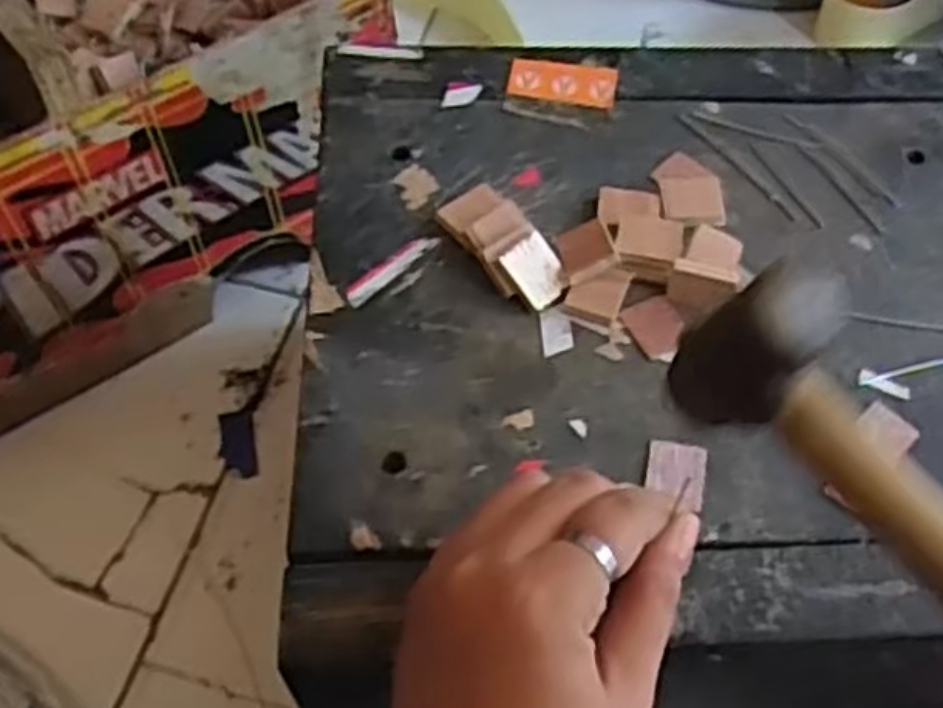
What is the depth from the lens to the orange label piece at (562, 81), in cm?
46.1
